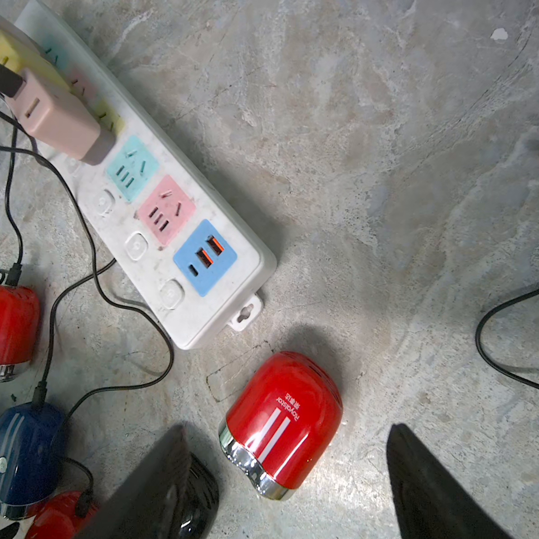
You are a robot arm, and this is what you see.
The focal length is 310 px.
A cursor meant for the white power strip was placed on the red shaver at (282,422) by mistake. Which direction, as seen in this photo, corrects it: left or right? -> Left.
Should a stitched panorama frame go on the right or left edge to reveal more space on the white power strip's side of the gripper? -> Left.
